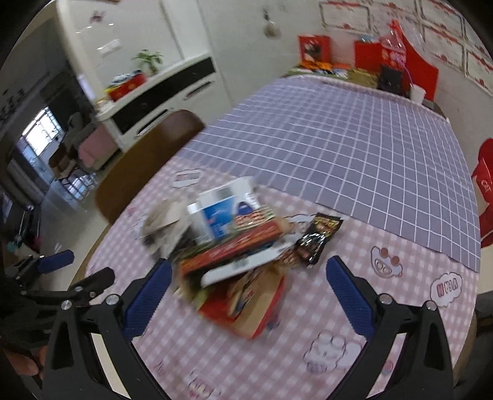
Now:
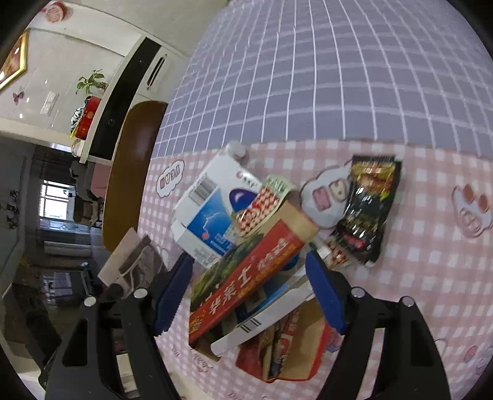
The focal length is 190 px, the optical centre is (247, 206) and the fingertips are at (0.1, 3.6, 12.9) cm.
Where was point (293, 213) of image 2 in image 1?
[277, 221]
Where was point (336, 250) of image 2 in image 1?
[292, 254]
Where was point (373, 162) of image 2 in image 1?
[327, 218]
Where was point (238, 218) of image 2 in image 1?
[236, 219]
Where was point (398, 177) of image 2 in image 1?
[338, 228]
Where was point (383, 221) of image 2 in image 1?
[322, 248]
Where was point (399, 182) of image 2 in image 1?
[337, 231]
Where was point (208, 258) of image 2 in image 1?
[205, 236]
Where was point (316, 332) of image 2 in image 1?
[269, 297]
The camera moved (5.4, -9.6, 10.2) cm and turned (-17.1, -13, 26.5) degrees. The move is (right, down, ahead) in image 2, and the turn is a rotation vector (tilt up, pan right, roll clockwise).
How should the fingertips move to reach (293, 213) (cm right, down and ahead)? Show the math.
Match in image 1: (277, 221)
Lens distortion: small
Corrected for the turn = (277, 221) rotated by (17.1, 13, -26.5) degrees = (314, 137)
Parallax in y = 137 - 213 = -76 px
Pixels from centre = 137 - 206 = -69 px
Depth = (focal length * move down - pixels from centre * move ahead) / parallax = (190 * (-9.6) - (-69) * 10.2) / (-76) = (-1824 - (-703.8)) / (-76) = -1120.2 / (-76) = 14.7 cm
Right of the camera = (x - centre x) * depth / focal length = (293 - 247) * 14.7 / 190 = 3.6 cm
Down from the camera = (y - centre y) * depth / focal length = (213 - 206) * 14.7 / 190 = 0.5 cm
Offset = (right, down, depth) - fingertips = (3.6, 0.5, 14.7) - (0.1, 3.6, 12.9) = (3.5, -3.1, 1.8) cm
Is that point where the fingertips would close? no
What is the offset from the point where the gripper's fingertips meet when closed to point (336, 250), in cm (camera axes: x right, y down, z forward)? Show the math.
Match in image 1: (292, 254)
Lens distortion: large, but it mostly cancels out here
Corrected for the turn = (292, 254) rotated by (17.1, 13, -26.5) degrees = (344, 162)
Parallax in y = 162 - 250 = -88 px
Pixels from centre = 162 - 206 = -44 px
Depth = (focal length * move down - pixels from centre * move ahead) / parallax = (190 * (-9.6) - (-44) * 10.2) / (-88) = (-1824 - (-448.8)) / (-88) = -1375.2 / (-88) = 15.6 cm
Right of the camera: about 8.1 cm
Down from the camera: about 4.1 cm
Offset = (right, down, depth) - fingertips = (8.1, 4.1, 15.6) - (0.1, 3.6, 12.9) = (8.0, 0.5, 2.7) cm
Is that point where the fingertips would close? no
